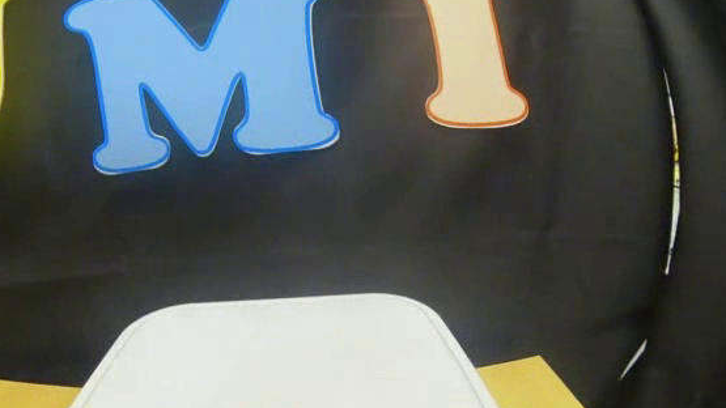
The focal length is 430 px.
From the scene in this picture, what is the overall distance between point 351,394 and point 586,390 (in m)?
0.785

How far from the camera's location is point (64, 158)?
44.9cm

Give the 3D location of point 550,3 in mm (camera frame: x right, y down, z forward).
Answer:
(315, -366, 550)

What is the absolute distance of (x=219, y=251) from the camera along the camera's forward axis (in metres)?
0.533

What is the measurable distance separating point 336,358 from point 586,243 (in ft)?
1.934

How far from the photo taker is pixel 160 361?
0.638 feet

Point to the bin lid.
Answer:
[281, 383]

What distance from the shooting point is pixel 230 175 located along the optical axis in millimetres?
513

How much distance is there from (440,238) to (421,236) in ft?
0.096

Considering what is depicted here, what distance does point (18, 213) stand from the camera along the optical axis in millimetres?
442

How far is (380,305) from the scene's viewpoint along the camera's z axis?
0.892 ft

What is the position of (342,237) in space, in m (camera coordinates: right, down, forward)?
(-0.028, 0.051, 0.567)

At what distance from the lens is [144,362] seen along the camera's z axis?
0.190 m

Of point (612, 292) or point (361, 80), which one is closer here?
point (361, 80)

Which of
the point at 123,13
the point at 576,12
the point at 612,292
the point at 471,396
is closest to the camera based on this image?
the point at 471,396

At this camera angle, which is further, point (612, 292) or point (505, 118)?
point (612, 292)

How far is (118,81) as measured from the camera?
445mm

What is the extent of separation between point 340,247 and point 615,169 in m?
0.493
